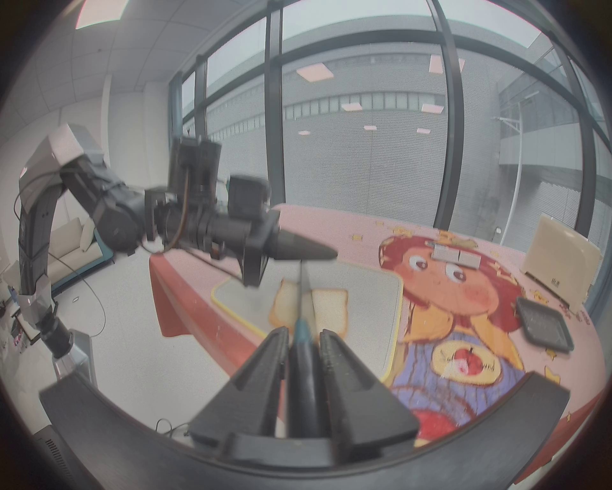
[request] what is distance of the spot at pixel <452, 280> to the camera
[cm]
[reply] 23.6 centimeters
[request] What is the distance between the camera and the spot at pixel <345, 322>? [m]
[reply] 0.176 meters
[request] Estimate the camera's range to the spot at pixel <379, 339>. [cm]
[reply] 15.7 centimeters
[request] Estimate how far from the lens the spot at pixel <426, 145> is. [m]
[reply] 0.821 meters
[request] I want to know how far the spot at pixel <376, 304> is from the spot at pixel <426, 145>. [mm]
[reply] 1173 millimeters
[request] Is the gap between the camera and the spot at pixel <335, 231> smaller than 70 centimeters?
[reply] yes
